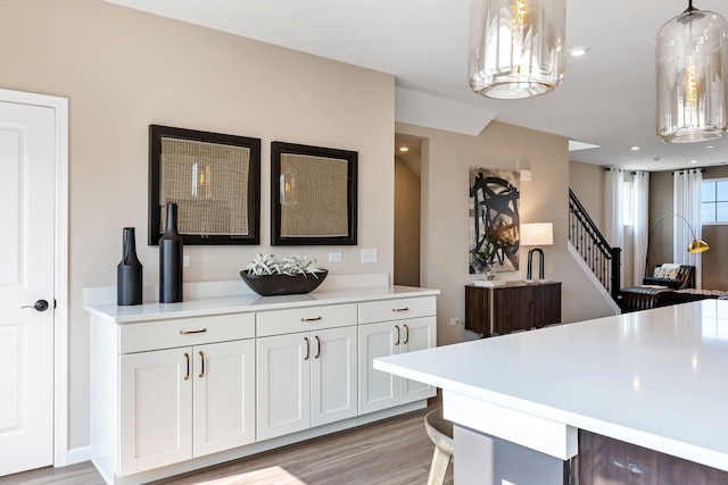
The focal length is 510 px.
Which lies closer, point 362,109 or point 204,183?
point 204,183

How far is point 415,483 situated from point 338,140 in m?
2.55

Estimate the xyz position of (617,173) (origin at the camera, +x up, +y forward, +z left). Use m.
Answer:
(1.35, 10.00, -4.93)

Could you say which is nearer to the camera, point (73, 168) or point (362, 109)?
point (73, 168)

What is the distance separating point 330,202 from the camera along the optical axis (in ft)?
13.2

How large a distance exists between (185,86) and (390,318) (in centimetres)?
211

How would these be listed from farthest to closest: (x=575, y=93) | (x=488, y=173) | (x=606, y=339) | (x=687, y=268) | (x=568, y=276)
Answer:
(x=687, y=268), (x=568, y=276), (x=488, y=173), (x=575, y=93), (x=606, y=339)

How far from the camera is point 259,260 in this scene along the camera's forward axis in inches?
135

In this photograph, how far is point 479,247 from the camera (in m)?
5.87

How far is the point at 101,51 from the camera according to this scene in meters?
3.08

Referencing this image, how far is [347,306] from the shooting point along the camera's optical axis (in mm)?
3463

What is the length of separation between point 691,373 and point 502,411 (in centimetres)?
61

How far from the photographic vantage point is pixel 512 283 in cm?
600

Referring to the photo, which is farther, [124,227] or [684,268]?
[684,268]

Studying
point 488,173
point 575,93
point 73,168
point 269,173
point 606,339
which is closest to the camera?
point 606,339

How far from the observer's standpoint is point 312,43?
12.3 ft

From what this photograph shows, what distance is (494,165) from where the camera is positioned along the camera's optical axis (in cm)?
611

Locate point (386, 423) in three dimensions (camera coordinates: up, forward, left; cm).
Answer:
(-131, 372, -16)

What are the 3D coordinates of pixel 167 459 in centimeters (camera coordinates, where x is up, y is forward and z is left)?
(-115, 271, 104)

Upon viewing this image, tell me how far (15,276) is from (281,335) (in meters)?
1.51

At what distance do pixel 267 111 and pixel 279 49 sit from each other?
0.48 metres

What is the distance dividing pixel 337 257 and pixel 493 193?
2.69 meters

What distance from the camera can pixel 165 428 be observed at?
271 cm
